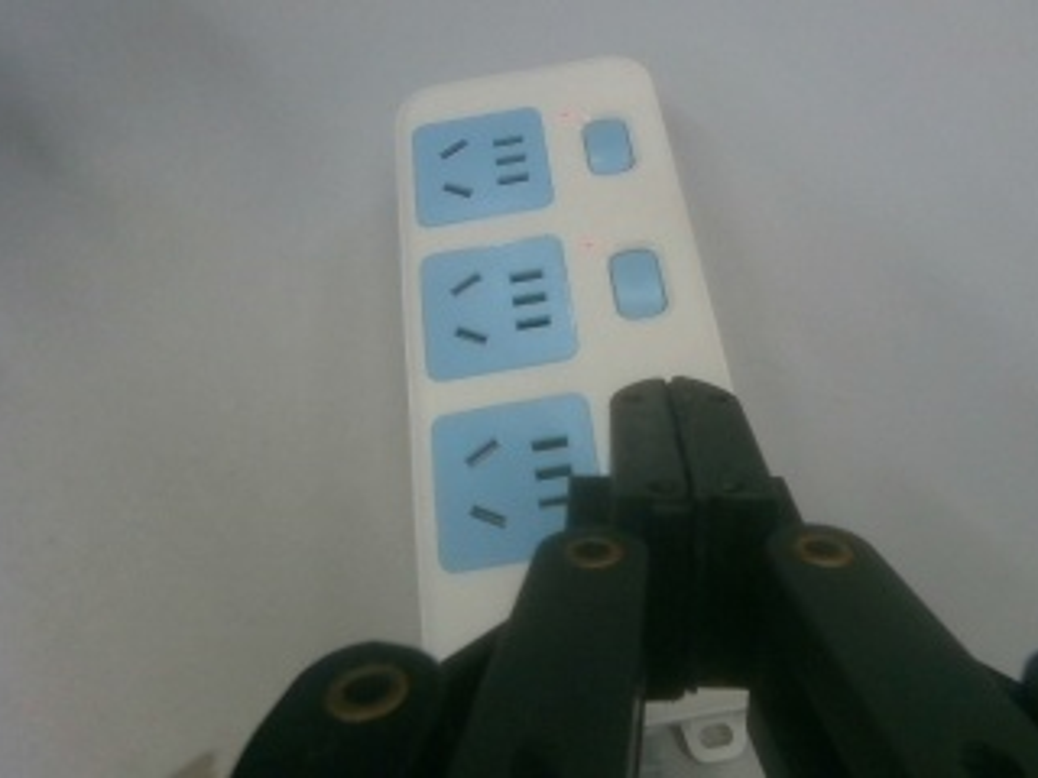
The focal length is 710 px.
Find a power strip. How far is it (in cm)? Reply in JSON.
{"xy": [553, 267], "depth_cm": 16.6}
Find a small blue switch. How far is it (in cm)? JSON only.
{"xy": [637, 280], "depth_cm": 16.3}
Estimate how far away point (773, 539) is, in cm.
7.5
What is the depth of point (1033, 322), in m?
0.186
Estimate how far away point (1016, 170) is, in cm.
20.5
